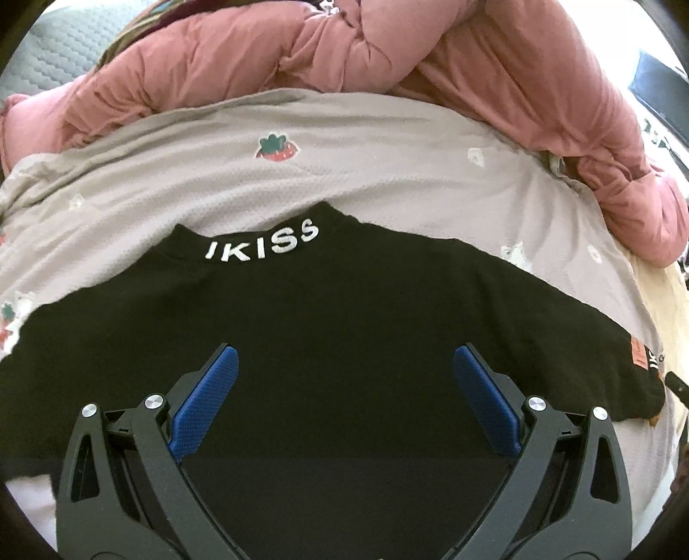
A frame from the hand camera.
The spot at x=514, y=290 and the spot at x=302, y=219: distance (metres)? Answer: 0.201 metres
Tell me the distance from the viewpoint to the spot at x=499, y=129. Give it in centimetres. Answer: 37.7 centimetres
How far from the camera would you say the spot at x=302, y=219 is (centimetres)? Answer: 22.0 centimetres
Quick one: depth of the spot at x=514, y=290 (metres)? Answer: 0.206 metres
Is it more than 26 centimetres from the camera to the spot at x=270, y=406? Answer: no
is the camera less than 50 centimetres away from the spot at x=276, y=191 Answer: yes
